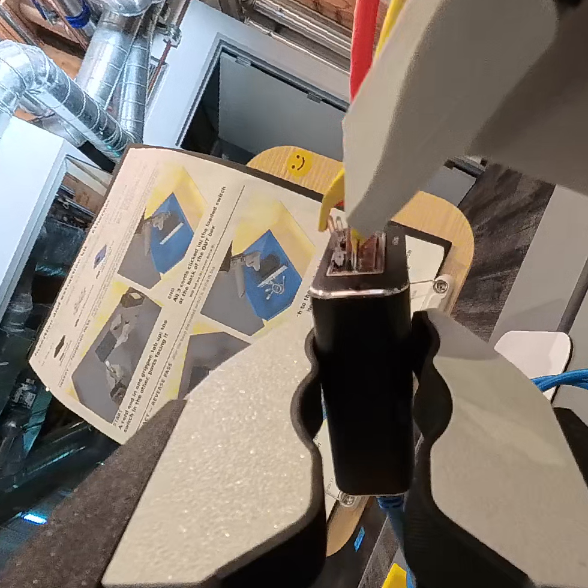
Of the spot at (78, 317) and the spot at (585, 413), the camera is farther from the spot at (78, 317).
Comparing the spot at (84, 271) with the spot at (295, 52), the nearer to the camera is the spot at (84, 271).
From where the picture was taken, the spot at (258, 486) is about seven centimetres away.
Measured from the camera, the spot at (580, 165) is seven centimetres away.
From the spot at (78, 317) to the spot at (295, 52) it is four hundred eighteen centimetres.
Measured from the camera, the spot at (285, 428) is nine centimetres away.
